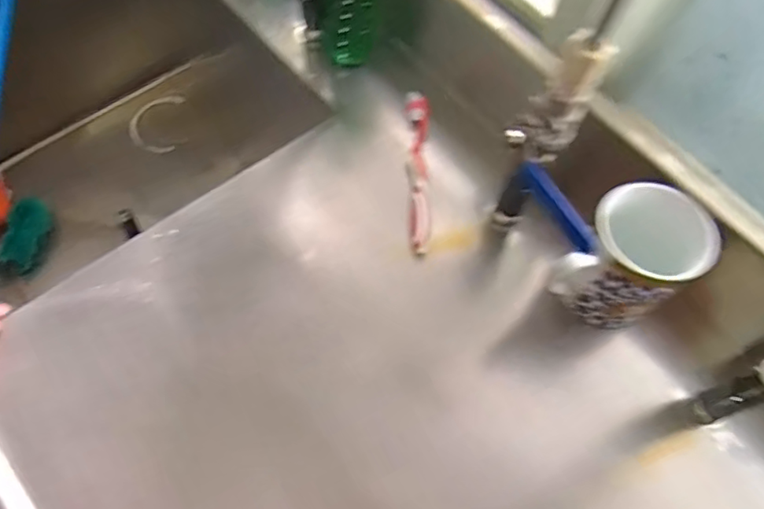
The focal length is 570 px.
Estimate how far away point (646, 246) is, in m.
0.44
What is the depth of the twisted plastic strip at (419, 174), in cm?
57.0
